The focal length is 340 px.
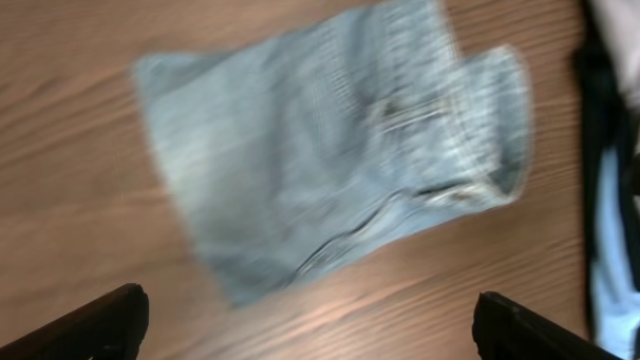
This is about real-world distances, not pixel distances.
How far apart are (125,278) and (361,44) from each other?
1.097 feet

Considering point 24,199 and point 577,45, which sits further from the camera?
point 577,45

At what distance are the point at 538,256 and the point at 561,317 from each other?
3.47 inches

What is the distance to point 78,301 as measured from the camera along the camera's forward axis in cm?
33.1

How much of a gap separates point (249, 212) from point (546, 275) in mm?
358

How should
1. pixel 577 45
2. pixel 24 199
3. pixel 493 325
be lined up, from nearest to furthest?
pixel 493 325, pixel 24 199, pixel 577 45

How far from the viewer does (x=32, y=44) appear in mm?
304

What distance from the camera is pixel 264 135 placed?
34.4 cm

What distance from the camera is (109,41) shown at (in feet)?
1.028

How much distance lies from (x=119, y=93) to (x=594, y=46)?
48.7 cm

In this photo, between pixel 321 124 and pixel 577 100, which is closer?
pixel 321 124

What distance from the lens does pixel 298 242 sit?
1.182ft

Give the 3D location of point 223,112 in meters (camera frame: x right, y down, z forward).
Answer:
(-0.095, -0.066, 0.336)

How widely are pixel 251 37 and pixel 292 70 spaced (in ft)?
0.162

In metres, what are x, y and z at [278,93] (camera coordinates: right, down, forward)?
(-0.042, -0.086, 0.342)

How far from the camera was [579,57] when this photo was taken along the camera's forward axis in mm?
379

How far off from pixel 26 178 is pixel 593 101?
588 mm

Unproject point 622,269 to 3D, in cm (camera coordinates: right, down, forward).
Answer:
(35.1, 10.4, 40.0)

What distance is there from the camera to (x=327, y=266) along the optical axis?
368 millimetres

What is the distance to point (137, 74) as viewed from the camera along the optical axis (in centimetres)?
32.0

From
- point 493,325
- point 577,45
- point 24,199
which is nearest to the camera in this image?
point 493,325

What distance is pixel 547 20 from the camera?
37.9 cm

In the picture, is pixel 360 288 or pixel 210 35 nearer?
pixel 210 35
